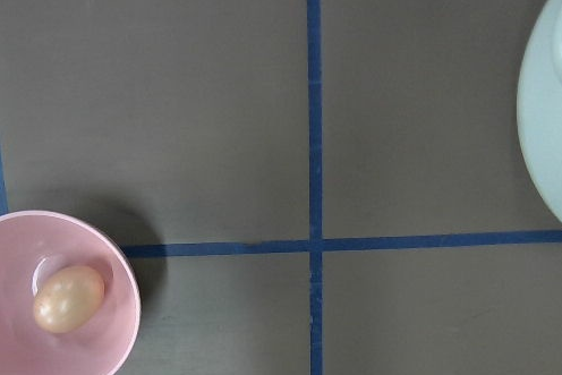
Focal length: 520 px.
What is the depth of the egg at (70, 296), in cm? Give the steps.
True size ≈ 6.0 cm
Endpoints: (40, 327), (96, 271)
Size in the image = sqrt((96 - 40)^2 + (327 - 271)^2) = 79 px
Depth = focal length * true size / size in the image = 520 * 6.0 / 79 = 39.5 cm
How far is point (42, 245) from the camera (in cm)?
39.0
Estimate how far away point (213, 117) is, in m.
0.389
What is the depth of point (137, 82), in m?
0.383
